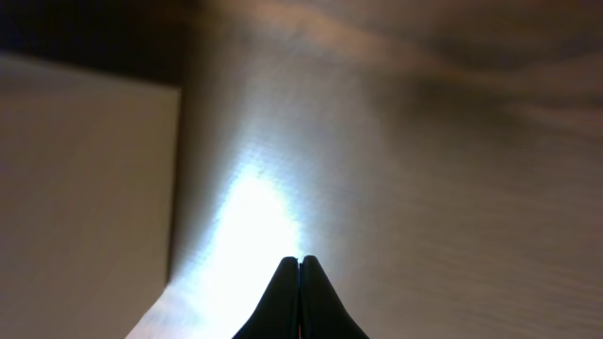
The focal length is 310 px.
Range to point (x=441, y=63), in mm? Estimated at 144 millimetres.
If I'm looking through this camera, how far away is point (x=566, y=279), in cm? The camera is 16.3 centimetres from point (x=566, y=279).
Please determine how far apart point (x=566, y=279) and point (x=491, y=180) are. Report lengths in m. Looks like 0.071 metres.
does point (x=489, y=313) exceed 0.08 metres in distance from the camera Yes.
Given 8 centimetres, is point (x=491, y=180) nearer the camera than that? No.
